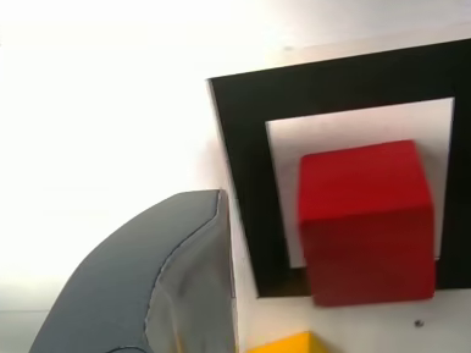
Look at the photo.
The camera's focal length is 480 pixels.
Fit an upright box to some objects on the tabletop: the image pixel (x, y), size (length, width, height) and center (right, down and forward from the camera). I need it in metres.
red cube: [366, 218]; [0.039, 0.039, 0.040]; [0.044, 0.015, 0.167] m

